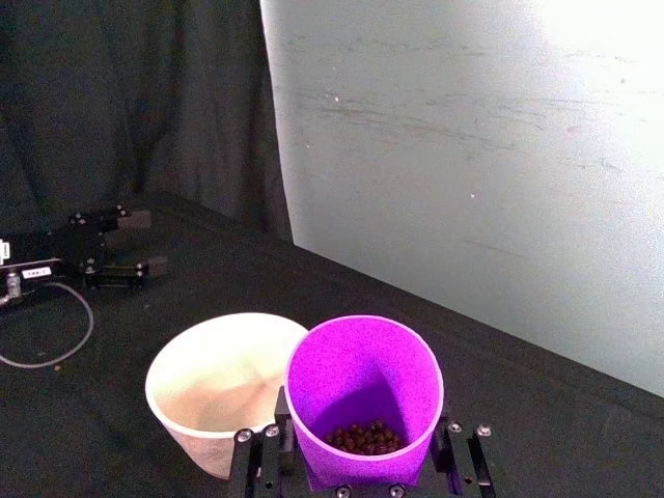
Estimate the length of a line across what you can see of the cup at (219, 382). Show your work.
Real span ≈ 12.9 cm
Edge pixels: (174, 437), (275, 316)
Apparent span = √((275 − 174)² + (437 − 316)²) = 158 px
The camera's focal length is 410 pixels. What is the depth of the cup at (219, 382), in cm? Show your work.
Depth = focal length × real span ÷ apparent span = 410 × 12.9 ÷ 158 = 33.5 cm
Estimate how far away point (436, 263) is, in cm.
84.4
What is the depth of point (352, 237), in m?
0.971
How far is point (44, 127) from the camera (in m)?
0.731
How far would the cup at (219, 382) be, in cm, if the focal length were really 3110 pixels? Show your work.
Depth = focal length × real span ÷ apparent span = 3110 × 12.9 ÷ 158 = 253.9 cm
